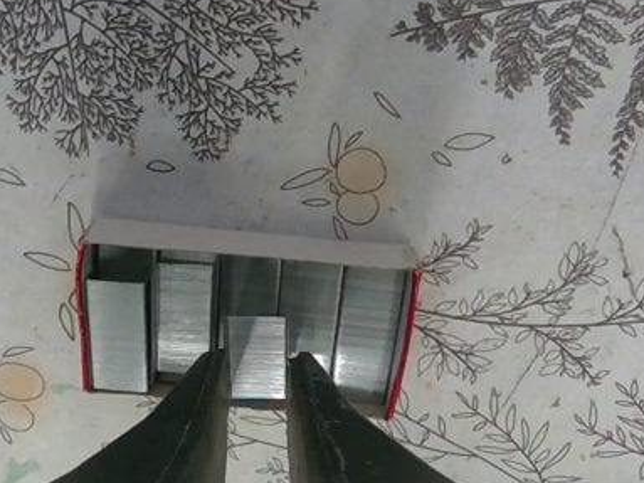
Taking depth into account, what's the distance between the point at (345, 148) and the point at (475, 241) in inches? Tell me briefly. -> Straight line: 1.3in.
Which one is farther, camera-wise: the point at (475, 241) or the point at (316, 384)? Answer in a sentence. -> The point at (475, 241) is further away.
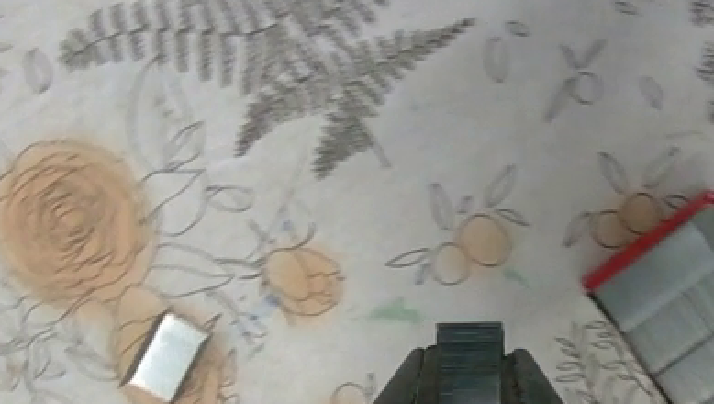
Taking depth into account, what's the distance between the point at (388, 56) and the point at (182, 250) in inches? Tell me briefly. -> Straight line: 2.6in.
